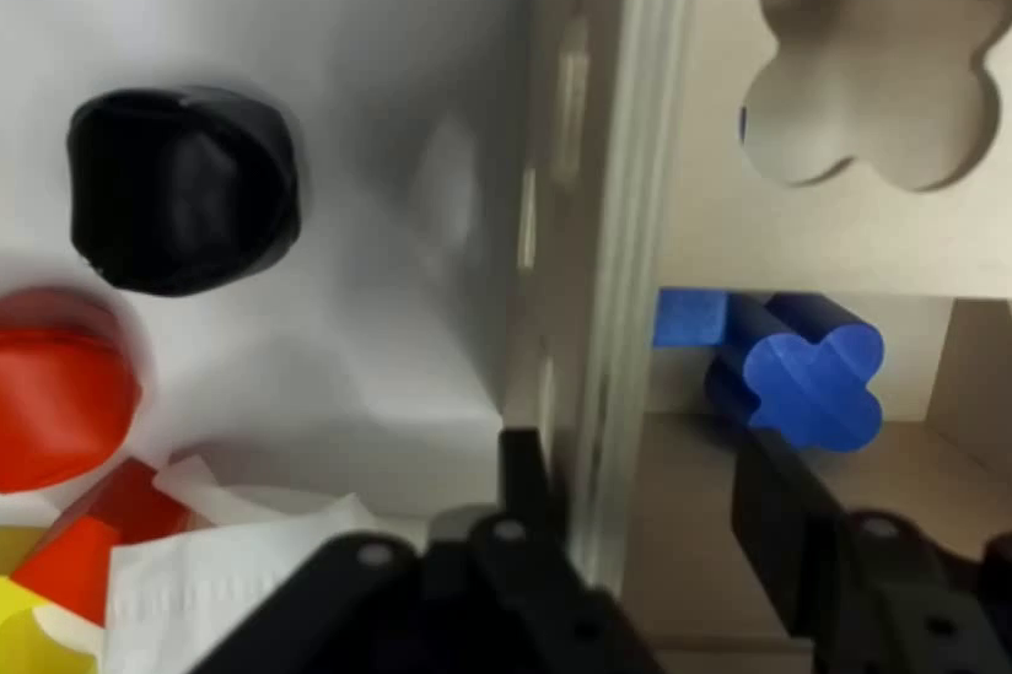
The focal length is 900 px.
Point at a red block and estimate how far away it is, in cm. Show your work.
Pixel: (25, 398)
Opposite edges: (20, 492), (22, 326)
Span in the image = √((22 - 20)² + (492 - 326)²) = 166 px
True span ≈ 4.6 cm
Distance from the camera = focal length · true span / span in the image = 900 · 4.6 / 166 = 24.9 cm
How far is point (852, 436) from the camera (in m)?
0.250
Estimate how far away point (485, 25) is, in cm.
24.3
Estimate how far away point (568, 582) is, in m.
0.107
